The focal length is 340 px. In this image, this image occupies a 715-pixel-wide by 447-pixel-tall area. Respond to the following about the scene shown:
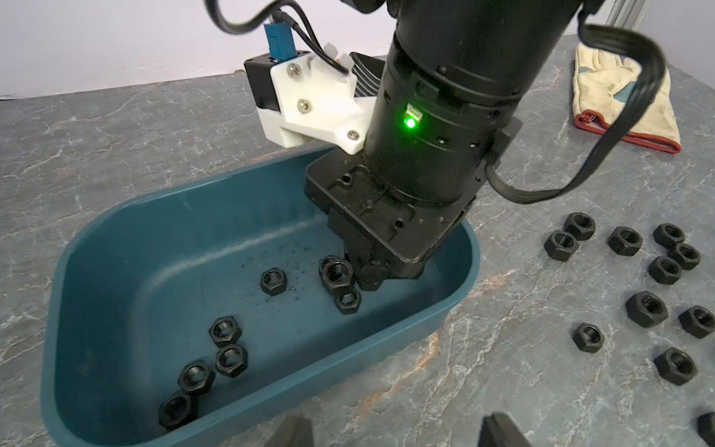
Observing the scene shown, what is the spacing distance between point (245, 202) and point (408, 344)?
0.544ft

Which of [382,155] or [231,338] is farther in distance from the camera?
[231,338]

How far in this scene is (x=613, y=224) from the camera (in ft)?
1.038

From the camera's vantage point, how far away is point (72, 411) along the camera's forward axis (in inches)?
6.76

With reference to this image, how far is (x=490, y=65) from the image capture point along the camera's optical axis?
0.336ft

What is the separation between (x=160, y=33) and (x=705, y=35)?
824 mm

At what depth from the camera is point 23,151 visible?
0.394 metres

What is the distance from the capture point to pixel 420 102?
11.6 cm

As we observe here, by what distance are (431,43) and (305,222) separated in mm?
229

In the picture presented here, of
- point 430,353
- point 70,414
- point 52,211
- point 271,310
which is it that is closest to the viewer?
point 70,414

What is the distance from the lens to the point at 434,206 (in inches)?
5.95

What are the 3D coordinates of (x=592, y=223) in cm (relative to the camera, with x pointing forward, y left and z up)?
(30.2, -22.5, 0.0)

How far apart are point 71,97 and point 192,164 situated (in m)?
0.214

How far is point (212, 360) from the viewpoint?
242 millimetres

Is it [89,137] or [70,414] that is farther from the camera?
[89,137]

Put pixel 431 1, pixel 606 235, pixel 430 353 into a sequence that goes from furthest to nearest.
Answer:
1. pixel 606 235
2. pixel 430 353
3. pixel 431 1

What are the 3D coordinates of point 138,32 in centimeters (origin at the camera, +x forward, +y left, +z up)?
(47.1, 27.5, 22.6)

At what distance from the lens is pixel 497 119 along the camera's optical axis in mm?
119

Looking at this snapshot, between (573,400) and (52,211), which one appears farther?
(52,211)

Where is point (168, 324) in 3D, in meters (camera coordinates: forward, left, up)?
(0.261, 0.137, -0.070)

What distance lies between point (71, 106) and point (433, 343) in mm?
497

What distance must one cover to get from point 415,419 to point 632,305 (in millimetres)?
196

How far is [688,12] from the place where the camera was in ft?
1.734
